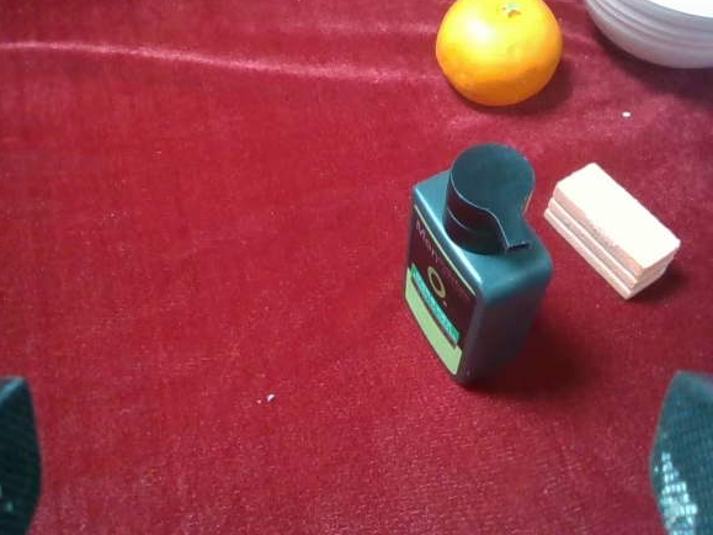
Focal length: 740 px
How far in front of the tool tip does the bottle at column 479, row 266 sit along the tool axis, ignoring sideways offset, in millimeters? 169
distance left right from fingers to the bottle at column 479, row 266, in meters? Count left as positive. -0.06
